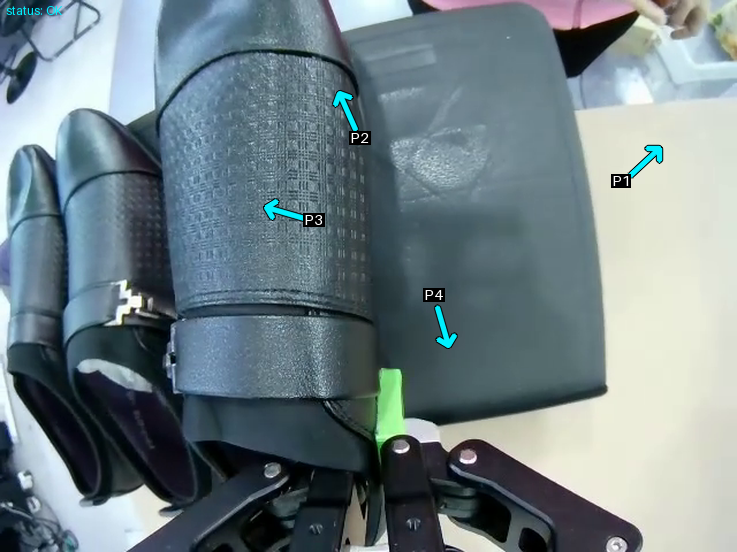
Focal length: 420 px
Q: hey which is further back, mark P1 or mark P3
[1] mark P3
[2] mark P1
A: [2]
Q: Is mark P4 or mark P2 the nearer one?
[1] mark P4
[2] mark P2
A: [2]
